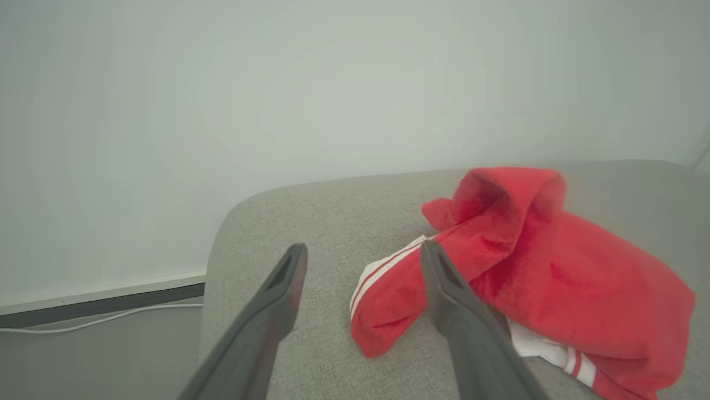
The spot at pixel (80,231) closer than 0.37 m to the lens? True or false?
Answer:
false
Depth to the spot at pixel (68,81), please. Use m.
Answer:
0.395 m
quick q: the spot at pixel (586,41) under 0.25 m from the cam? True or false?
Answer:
false
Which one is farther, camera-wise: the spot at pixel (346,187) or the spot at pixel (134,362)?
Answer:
the spot at pixel (134,362)
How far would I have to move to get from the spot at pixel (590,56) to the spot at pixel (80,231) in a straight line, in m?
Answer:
1.100 m
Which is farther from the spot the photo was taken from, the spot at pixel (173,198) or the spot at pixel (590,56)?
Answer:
the spot at pixel (590,56)
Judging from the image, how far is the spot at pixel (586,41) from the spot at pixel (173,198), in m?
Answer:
0.914 m
